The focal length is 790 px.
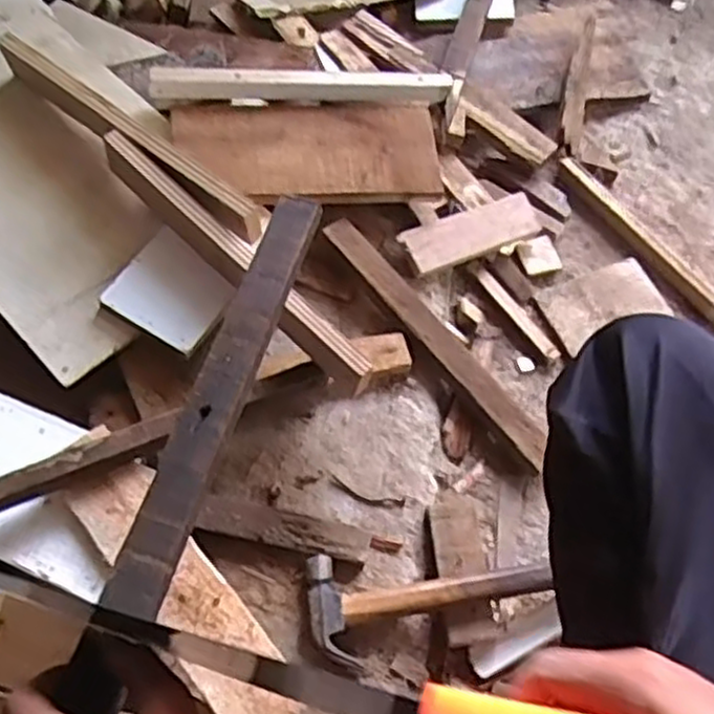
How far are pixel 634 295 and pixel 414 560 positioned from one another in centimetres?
40.3

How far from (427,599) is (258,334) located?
0.924ft

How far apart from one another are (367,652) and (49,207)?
0.527 meters

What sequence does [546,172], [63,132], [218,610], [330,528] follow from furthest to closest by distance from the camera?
[546,172]
[63,132]
[330,528]
[218,610]

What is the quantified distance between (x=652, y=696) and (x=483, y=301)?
0.610m

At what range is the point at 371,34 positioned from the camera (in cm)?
99.7

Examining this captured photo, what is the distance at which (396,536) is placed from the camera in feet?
2.354

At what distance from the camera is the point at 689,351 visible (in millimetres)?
553

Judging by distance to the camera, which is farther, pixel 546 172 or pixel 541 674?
pixel 546 172

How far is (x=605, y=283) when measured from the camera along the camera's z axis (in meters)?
0.896

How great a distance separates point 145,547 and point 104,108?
0.493 m

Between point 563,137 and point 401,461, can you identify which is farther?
point 563,137

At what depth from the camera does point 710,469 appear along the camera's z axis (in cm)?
48.4

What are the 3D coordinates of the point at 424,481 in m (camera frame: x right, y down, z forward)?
(0.064, 0.118, 0.754)

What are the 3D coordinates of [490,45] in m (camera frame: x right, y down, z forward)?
(0.175, -0.410, 1.040)

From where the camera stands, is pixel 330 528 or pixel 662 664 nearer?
pixel 662 664

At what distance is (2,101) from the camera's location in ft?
2.748

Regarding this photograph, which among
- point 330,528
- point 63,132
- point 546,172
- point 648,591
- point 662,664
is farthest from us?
point 546,172

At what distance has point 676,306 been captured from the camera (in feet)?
2.921

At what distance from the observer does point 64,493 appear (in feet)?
2.146

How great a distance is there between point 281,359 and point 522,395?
257 mm

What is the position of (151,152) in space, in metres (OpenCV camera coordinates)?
(-0.197, -0.196, 0.760)

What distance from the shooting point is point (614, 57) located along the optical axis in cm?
108.0
